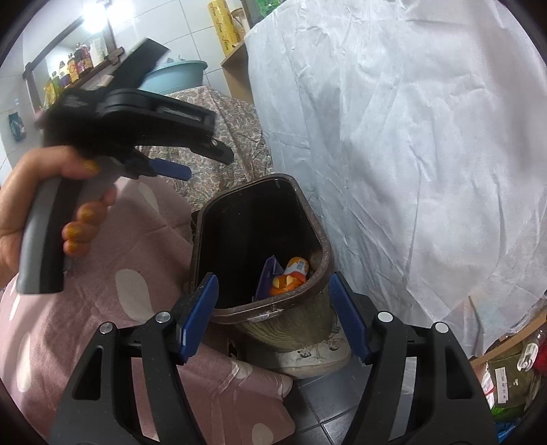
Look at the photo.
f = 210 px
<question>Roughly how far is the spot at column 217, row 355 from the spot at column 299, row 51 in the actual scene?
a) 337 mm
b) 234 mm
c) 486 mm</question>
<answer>c</answer>
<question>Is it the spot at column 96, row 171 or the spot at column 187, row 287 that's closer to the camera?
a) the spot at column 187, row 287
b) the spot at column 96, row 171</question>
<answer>b</answer>
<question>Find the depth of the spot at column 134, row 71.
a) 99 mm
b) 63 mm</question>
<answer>a</answer>
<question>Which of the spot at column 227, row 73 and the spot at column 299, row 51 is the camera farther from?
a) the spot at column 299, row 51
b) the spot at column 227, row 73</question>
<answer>b</answer>
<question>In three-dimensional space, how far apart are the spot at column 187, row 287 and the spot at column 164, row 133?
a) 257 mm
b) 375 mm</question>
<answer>a</answer>
